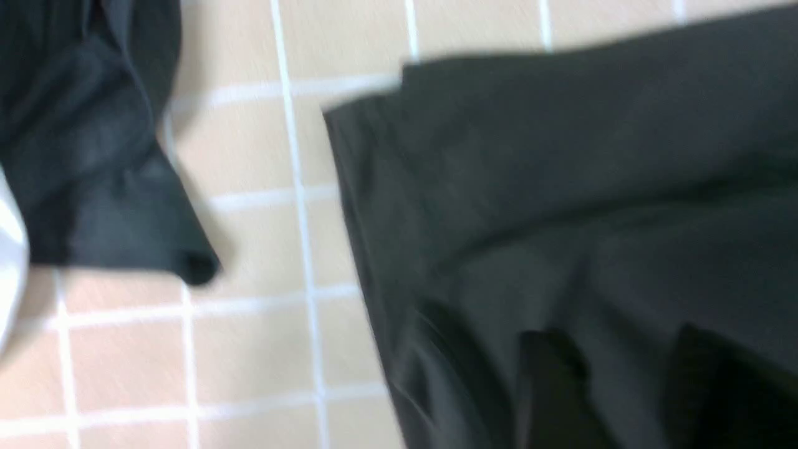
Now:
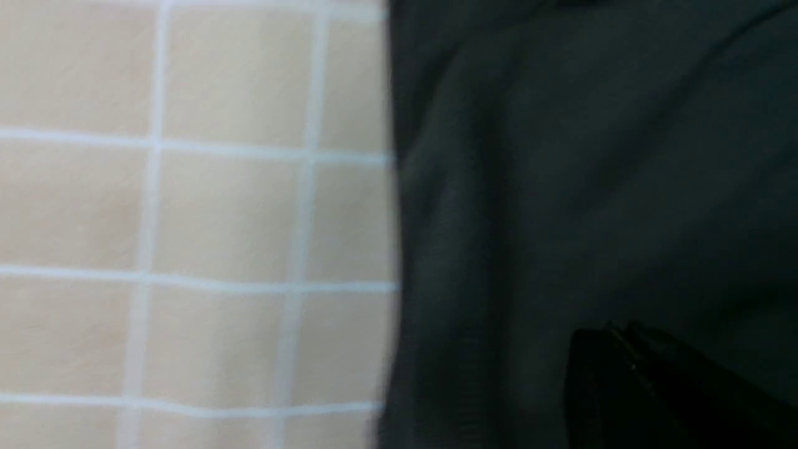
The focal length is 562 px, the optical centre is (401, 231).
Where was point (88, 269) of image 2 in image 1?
out of view
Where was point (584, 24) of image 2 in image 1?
[534, 265]
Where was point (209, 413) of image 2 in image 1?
out of view
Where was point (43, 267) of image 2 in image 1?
out of view
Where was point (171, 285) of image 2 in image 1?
out of view
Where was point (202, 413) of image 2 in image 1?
out of view
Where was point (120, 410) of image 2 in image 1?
out of view
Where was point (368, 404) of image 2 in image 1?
out of view
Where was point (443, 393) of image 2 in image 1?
out of view
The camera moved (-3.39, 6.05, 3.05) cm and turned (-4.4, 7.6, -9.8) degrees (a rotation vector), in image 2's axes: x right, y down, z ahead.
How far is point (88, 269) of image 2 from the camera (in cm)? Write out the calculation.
Same point in image 1: out of view, so can't triangulate
Estimated depth ≈ 17.0 cm
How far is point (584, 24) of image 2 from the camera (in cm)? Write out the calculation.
Same point in image 1: (534, 265)
Lens distortion: small
Without the rotation = (534, 265) rotated by (4.4, -7.6, 9.8) degrees = (453, 237)
Shift in y = 237 - 24 = 213 px
Pixels from centre = 237 - 231 = 6 px
Depth = (focal length * move down - pixels from centre * move ahead) / shift = (562 * 6.05 - 6 * 3.05) / 213 = (3400.1 - 18.3) / 213 = 3381.8 / 213 = 15.9 cm
